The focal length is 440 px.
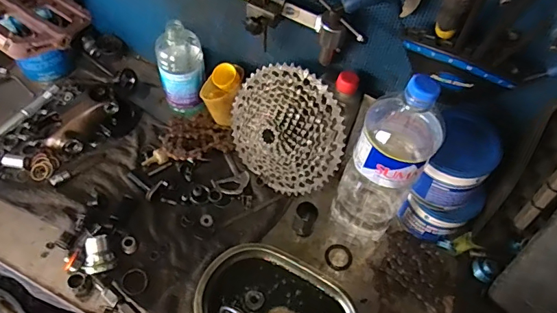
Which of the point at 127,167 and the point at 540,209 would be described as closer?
the point at 540,209

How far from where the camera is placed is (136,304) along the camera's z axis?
0.583m

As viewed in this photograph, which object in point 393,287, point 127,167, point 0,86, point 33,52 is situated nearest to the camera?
point 33,52

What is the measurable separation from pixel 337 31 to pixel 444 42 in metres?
0.137

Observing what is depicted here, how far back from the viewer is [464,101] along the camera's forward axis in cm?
58.2

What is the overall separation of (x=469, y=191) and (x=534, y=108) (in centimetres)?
12.8

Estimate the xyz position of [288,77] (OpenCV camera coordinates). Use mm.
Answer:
(14, -114, 638)

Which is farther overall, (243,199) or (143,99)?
(143,99)

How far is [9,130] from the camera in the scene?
727 millimetres

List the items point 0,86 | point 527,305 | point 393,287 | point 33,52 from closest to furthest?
point 33,52, point 527,305, point 393,287, point 0,86

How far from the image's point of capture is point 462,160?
1.745 ft

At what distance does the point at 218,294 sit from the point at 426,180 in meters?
0.325

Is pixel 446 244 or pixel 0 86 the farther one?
pixel 0 86

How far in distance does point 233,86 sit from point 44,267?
0.380 metres

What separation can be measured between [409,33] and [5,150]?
0.646 metres

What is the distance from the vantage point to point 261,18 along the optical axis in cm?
57.5

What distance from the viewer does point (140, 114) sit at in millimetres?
773

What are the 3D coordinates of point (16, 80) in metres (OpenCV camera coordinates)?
(-0.478, -0.138, 0.797)

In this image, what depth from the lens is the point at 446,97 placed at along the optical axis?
593mm

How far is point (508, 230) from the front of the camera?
0.634 meters

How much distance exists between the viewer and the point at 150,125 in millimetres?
768

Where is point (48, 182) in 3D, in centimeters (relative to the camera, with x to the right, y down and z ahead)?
(-35.5, 4.1, 67.5)

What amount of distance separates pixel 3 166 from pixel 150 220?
25.5cm
